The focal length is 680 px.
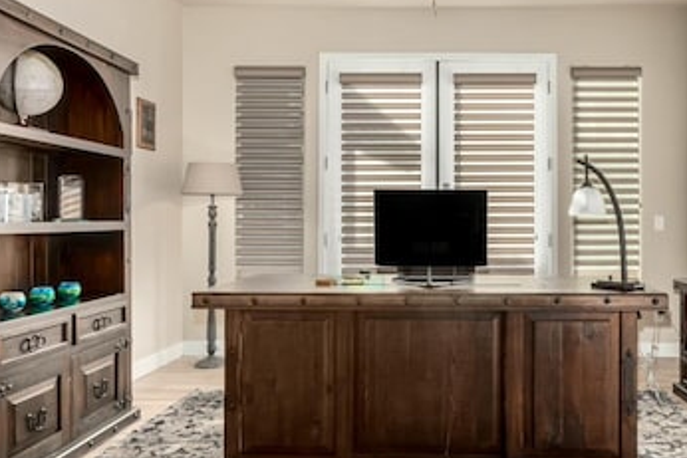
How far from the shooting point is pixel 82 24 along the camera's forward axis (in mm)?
4494

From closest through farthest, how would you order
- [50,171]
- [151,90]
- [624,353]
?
[624,353] → [50,171] → [151,90]

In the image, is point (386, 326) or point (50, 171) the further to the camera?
point (50, 171)

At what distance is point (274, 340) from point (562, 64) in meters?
3.80

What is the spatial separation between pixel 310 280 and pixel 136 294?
2192 mm

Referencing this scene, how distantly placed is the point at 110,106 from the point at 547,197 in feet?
11.4

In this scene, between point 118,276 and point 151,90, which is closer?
point 118,276

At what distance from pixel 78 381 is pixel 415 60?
11.9ft

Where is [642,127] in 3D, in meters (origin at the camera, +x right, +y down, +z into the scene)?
(2.56, -0.87, 5.53)

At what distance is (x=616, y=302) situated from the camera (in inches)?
112

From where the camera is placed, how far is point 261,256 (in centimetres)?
599

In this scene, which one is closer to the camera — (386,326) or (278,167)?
(386,326)

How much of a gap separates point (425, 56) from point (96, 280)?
3.17m

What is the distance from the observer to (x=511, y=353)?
2.97 m

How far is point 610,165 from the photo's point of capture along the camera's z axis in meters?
5.57

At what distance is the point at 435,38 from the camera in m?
5.73

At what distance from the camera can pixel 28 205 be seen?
3478 mm

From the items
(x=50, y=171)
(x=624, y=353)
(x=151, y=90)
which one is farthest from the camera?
(x=151, y=90)

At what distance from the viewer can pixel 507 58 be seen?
18.6 feet

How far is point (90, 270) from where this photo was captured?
418 cm

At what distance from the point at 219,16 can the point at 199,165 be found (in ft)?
4.74

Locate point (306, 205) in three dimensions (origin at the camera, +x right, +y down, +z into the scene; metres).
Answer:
(-0.29, -0.21, 5.90)

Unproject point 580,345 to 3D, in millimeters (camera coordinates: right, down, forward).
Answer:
(1051, 520, 2920)
